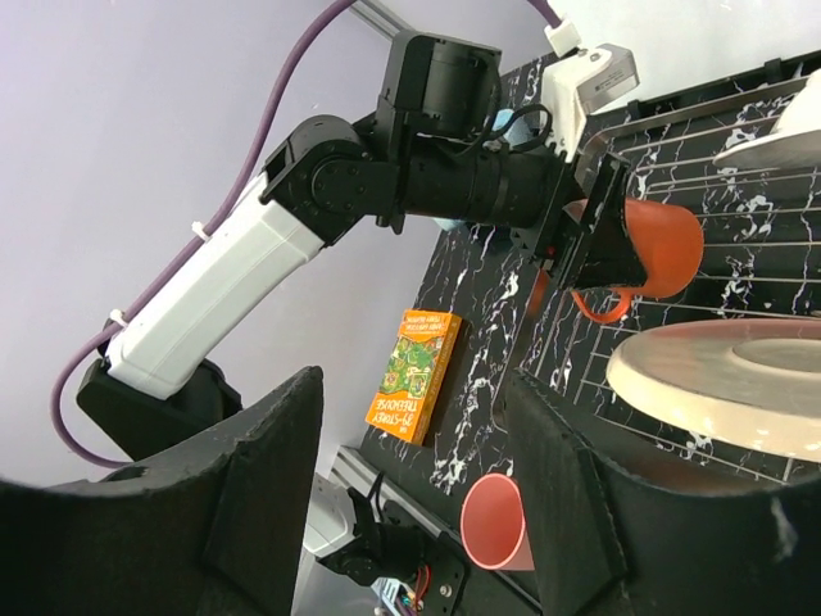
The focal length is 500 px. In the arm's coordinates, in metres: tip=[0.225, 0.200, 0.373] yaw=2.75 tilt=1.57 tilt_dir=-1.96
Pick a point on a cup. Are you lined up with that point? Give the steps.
Cup: pixel (494, 533)
Where the gripper would land if lowered vertically: right of the picture
Error right in the picture: about -0.243 m
Error up in the picture: about 0.059 m
Picture right, in the arm's axes = (cos(yaw), sin(yaw)) = (cos(2.75), sin(2.75)) = (-0.924, 0.382)
Picture up, in the arm's axes = (-sin(yaw), cos(yaw)) = (-0.382, -0.924)
Move = error right * picture right + error up * picture up = -0.243 * (-0.924, 0.382) + 0.059 * (-0.382, -0.924) = (0.202, -0.147) m
New position = tip + move = (0.225, 0.200) + (0.202, -0.147) = (0.427, 0.053) m
Distance to move = sqrt(0.202^2 + (-0.147)^2) = 0.250 m
Lined up (within 0.02 m)? 0.250 >= 0.02, so no
